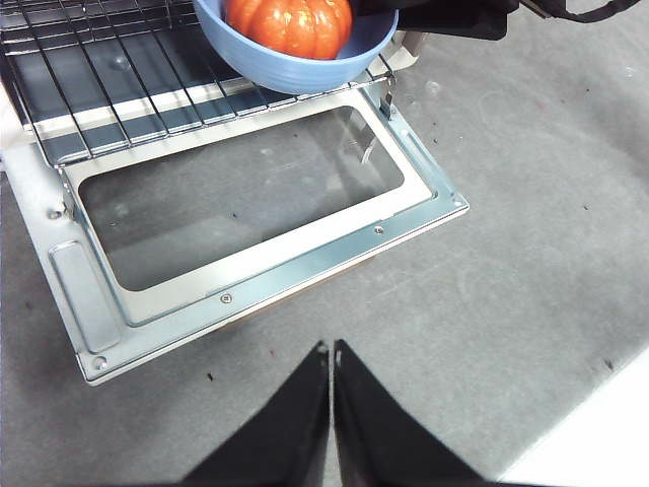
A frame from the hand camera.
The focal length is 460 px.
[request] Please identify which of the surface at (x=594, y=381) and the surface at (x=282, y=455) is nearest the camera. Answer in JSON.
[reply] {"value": "surface at (x=282, y=455)"}
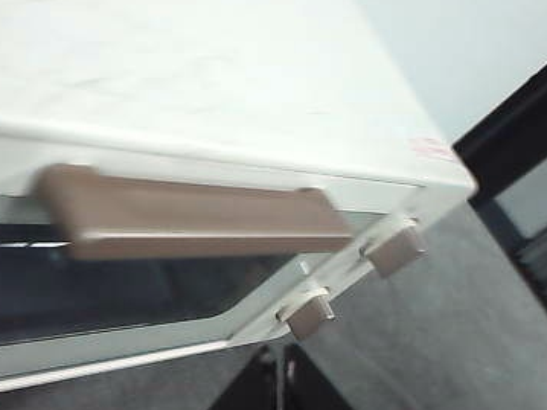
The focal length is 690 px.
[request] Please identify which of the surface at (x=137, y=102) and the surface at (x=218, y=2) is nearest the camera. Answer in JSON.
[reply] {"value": "surface at (x=137, y=102)"}
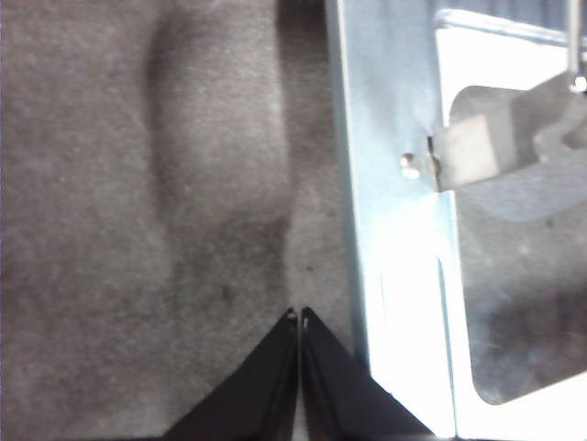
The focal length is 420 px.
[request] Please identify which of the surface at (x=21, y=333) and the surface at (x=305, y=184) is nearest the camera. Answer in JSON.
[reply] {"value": "surface at (x=21, y=333)"}
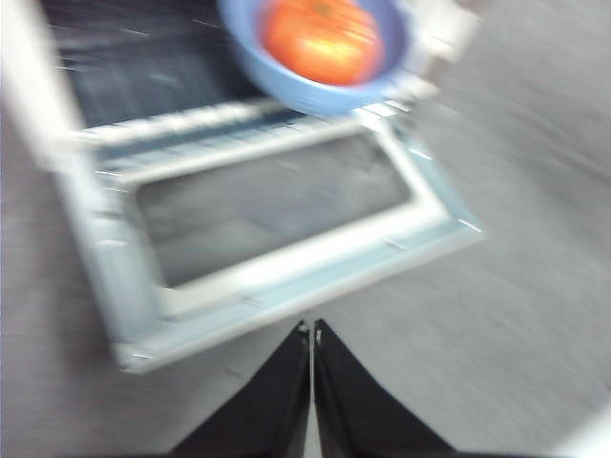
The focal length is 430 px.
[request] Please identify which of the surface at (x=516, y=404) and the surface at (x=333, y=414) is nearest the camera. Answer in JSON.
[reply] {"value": "surface at (x=333, y=414)"}
